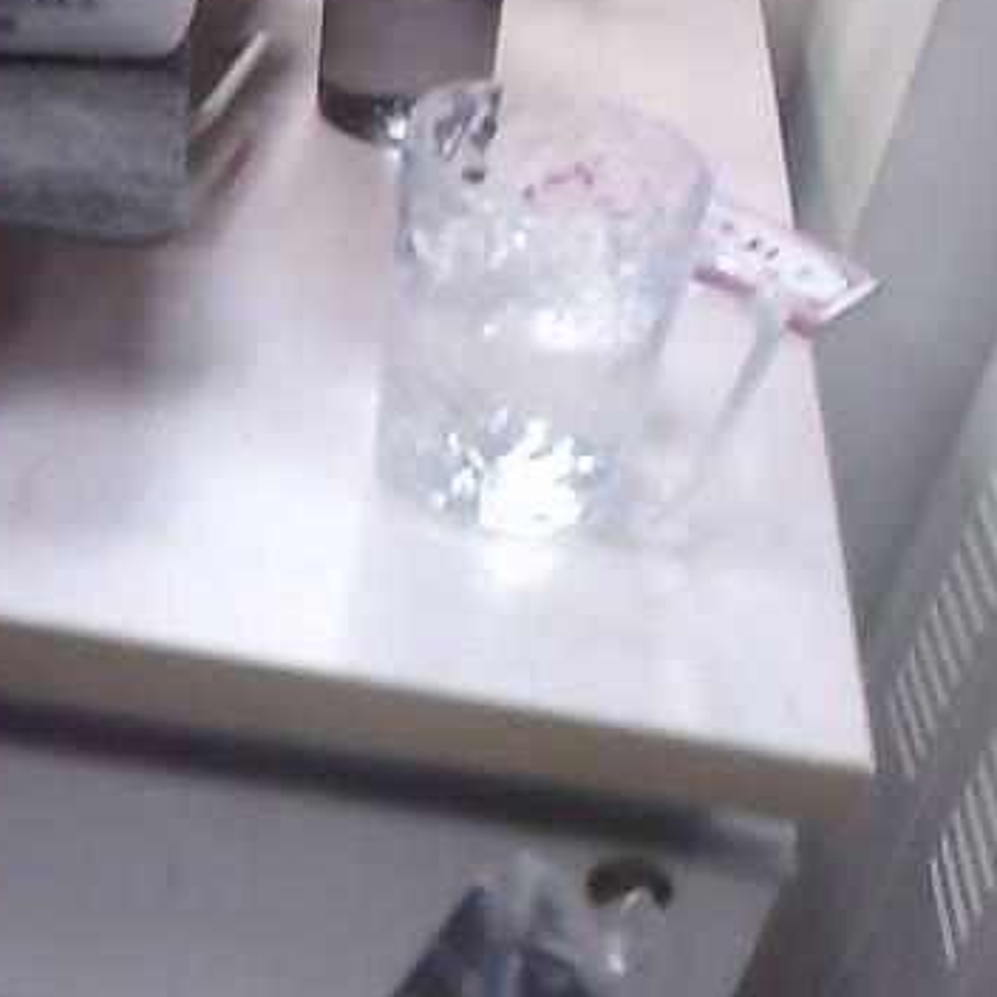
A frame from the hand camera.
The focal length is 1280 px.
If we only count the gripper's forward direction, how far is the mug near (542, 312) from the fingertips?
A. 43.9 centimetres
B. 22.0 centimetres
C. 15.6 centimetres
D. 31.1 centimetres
B
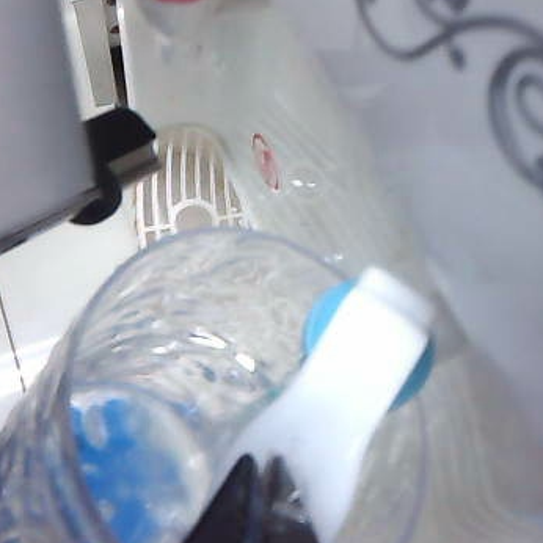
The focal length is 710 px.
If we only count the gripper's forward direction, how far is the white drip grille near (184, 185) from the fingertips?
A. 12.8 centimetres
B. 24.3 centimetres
B
